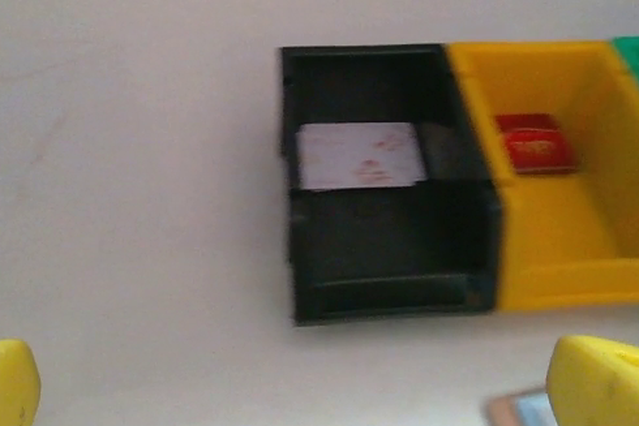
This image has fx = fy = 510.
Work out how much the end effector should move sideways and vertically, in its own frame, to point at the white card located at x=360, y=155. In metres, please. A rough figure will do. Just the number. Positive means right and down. [0.05, 0.08]
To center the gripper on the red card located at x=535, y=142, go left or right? right
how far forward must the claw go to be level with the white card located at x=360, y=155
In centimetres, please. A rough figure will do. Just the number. 29
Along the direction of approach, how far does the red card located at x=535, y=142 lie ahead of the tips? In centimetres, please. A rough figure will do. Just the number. 30
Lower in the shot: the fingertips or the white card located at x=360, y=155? the fingertips
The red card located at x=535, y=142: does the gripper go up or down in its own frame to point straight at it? down
